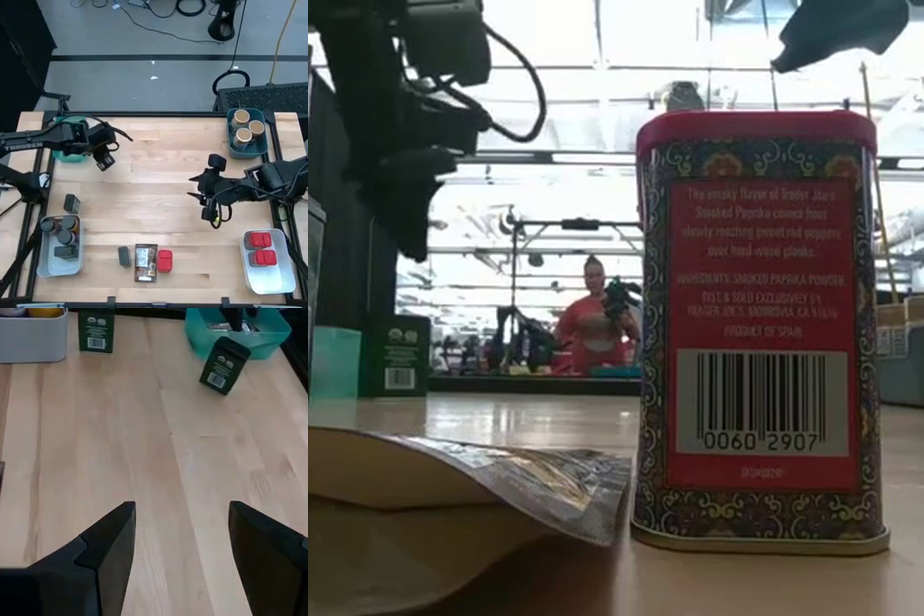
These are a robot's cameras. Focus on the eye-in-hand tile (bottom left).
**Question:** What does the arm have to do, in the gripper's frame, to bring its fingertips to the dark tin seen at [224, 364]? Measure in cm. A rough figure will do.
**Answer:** Right: 10cm, up: 5cm, forward: 38cm.

